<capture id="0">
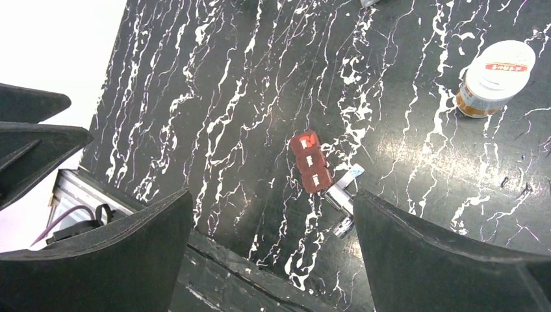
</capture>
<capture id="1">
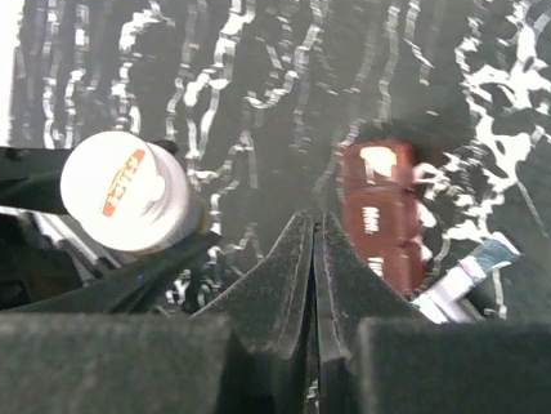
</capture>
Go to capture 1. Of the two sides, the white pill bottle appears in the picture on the left.
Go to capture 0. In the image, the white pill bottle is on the right.
